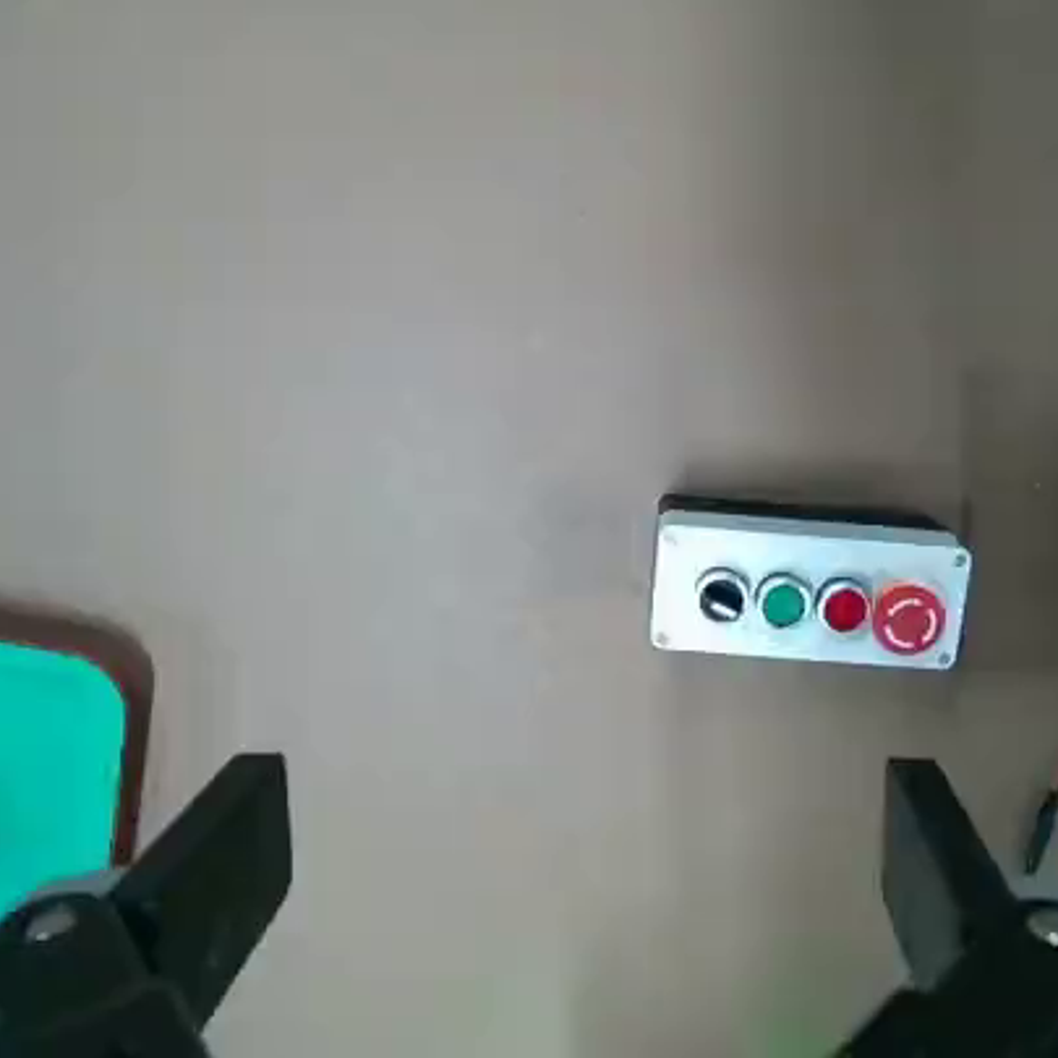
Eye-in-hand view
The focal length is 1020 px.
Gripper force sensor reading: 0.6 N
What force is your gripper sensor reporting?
0.6 N
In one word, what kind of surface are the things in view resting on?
Tabletop
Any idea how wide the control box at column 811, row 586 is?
7.9 cm
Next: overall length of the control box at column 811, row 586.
17.4 cm
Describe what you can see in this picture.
A pale control box with a black selector switch, a green button, a red button and a red emergency stop lies on a plain greyish surface, with a bright turquoise object at the left edge and your dark gripper jaws at the bottom.
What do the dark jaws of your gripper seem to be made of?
Black plastic or rubber
